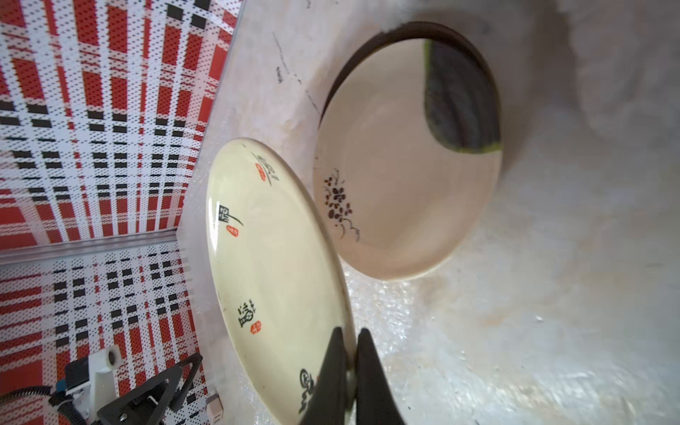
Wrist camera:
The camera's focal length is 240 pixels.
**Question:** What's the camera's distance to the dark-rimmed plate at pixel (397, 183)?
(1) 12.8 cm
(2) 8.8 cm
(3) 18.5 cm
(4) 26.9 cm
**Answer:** (3)

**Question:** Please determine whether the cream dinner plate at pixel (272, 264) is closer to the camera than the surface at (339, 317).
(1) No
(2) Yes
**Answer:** (1)

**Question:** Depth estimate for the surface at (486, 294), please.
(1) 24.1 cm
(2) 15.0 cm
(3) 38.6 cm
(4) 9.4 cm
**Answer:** (2)

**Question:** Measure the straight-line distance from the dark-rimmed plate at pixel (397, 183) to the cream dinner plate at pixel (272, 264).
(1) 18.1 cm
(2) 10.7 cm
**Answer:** (2)

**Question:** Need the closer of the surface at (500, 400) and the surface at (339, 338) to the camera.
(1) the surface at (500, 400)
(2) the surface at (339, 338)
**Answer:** (2)

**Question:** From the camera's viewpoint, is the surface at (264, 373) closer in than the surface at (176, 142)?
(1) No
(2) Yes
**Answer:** (2)

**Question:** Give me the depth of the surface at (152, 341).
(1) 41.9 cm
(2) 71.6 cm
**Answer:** (2)

